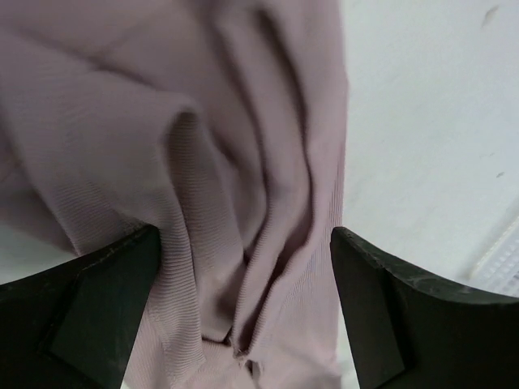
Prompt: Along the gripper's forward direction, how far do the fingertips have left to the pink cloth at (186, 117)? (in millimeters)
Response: 20

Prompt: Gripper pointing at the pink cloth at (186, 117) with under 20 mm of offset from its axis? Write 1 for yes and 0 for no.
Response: 0

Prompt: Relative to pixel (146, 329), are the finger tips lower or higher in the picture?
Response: higher

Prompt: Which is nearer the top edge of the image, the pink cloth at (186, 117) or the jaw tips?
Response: the pink cloth at (186, 117)

